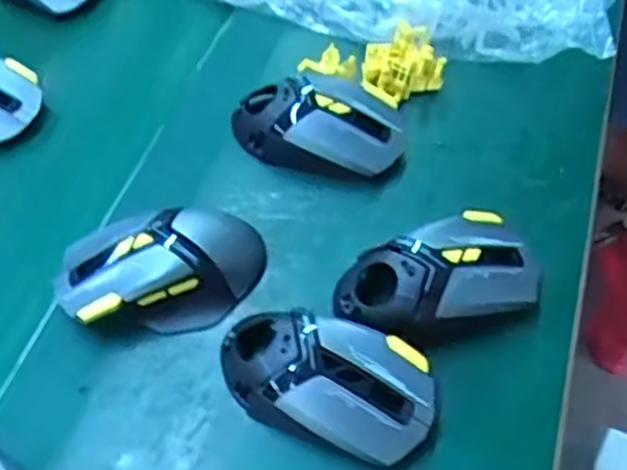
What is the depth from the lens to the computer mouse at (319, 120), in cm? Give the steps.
Opposite edges: (232, 114), (406, 148)
Real span across the view ≈ 12.1 cm
Apparent span = √((406 − 232)² + (148 − 114)²) = 177 px
Focal length ≈ 720 px
Distance = focal length × real span / apparent span = 720 × 12.1 / 177 = 49.2 cm
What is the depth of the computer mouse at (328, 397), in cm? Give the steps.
Opposite edges: (222, 339), (436, 419)
Real span across the view ≈ 12.1 cm
Apparent span = √((436 − 222)² + (419 − 339)²) = 228 px
Distance = focal length × real span / apparent span = 720 × 12.1 / 228 = 38.2 cm
